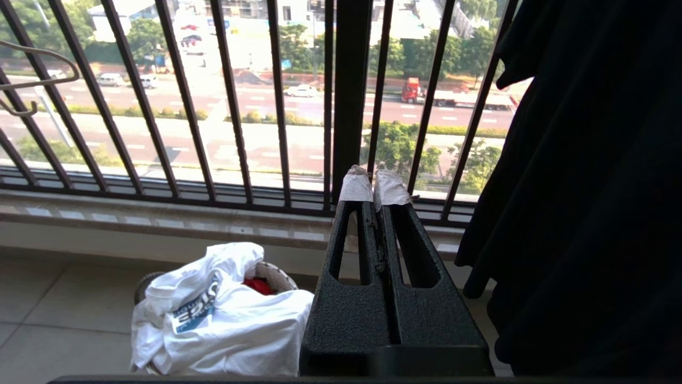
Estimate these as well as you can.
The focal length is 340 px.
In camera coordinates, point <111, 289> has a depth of 128.0 cm.
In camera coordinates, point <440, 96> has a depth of 88.8 cm.
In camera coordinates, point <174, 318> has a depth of 83.0 cm.
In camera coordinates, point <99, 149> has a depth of 113.8 cm.
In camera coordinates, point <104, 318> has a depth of 120.4 cm.
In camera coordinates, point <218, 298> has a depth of 83.2 cm.
